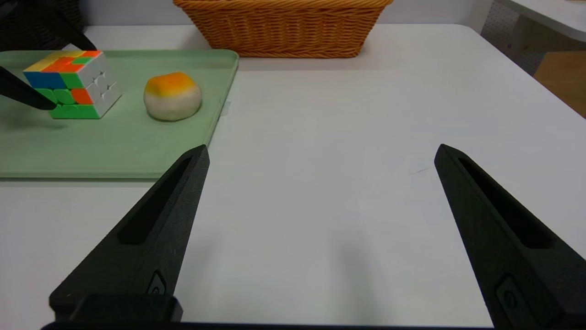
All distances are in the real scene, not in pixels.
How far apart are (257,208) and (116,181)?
0.435 ft

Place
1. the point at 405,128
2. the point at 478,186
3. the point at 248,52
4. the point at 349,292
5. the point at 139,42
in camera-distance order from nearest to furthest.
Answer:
the point at 478,186, the point at 349,292, the point at 405,128, the point at 248,52, the point at 139,42

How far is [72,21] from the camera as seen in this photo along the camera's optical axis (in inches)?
20.45

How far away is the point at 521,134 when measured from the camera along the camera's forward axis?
0.31 metres

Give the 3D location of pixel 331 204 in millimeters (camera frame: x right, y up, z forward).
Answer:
(29, -31, 244)

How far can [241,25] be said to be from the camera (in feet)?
1.34

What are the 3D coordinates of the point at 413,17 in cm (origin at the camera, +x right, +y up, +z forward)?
(22.5, 28.5, 56.4)

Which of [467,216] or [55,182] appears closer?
[467,216]

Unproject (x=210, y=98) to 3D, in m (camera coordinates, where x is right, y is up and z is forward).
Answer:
(-0.104, 0.084, 0.363)

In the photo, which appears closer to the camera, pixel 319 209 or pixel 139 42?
pixel 319 209

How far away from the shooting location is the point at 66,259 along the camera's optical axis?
207 mm

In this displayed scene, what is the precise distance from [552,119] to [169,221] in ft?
1.36

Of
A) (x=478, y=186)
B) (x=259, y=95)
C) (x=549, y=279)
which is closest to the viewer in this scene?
(x=549, y=279)

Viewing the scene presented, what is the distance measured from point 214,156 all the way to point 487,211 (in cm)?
24.6

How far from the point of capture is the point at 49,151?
0.29 m

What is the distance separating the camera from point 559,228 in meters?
0.22

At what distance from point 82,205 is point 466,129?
1.234 ft

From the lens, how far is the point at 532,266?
0.07 metres

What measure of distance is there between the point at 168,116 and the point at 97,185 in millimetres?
99

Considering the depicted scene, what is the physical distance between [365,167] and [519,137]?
17.7 centimetres

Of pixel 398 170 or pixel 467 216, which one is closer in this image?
pixel 467 216

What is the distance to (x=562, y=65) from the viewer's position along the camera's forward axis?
1.67 m

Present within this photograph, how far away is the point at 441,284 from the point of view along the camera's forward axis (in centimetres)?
19.3
